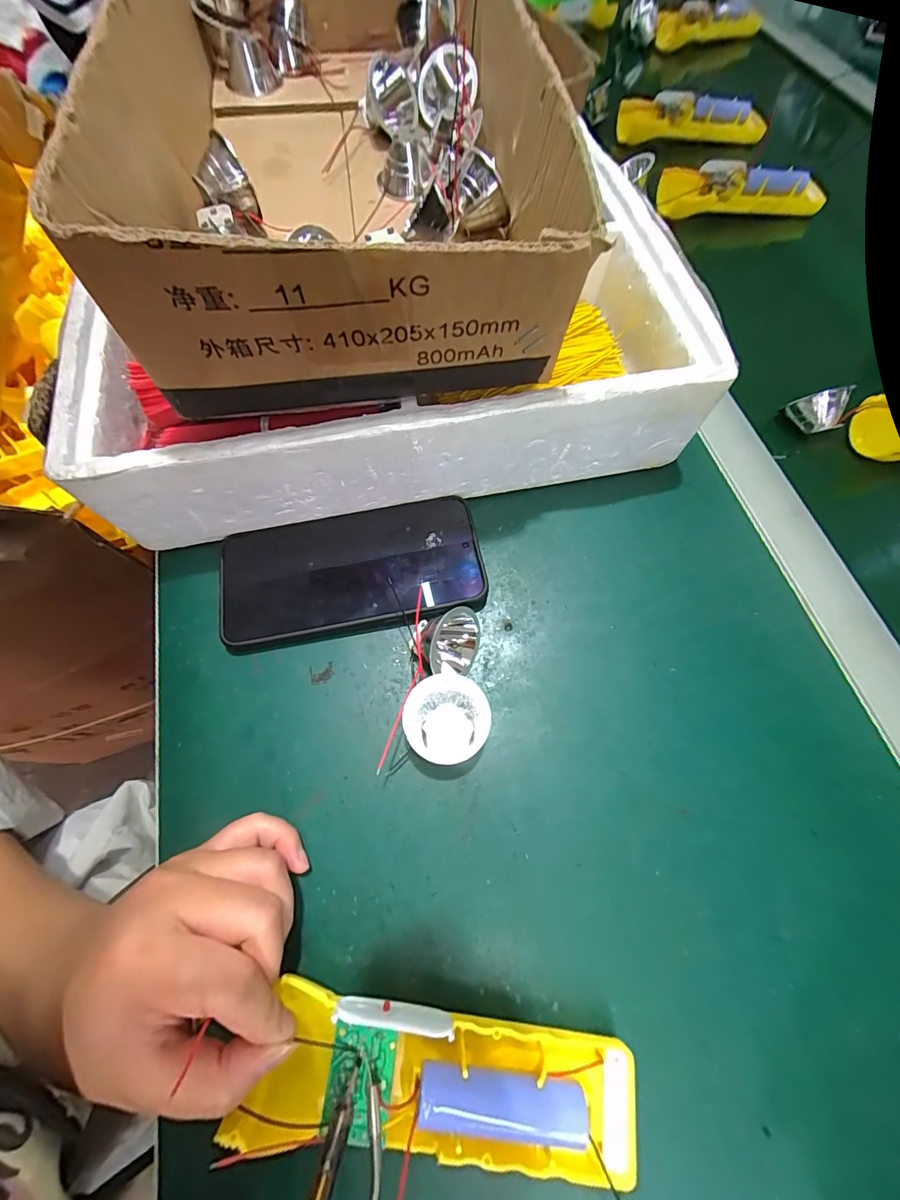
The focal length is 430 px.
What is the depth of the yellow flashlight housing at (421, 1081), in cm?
17.7
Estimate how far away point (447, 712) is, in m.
0.22
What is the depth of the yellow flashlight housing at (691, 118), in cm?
48.2
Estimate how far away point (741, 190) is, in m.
0.41
